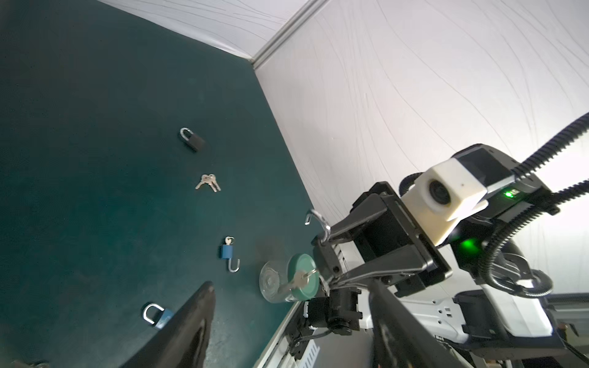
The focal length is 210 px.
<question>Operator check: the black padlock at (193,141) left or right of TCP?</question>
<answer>left</answer>
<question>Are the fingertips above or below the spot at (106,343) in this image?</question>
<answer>above</answer>
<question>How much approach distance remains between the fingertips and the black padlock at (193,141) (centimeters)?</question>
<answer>37.0 cm</answer>
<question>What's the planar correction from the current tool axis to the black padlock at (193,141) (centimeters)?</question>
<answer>left by 20.4 cm, down by 4.8 cm</answer>
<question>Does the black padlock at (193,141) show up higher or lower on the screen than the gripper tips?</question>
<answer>higher</answer>
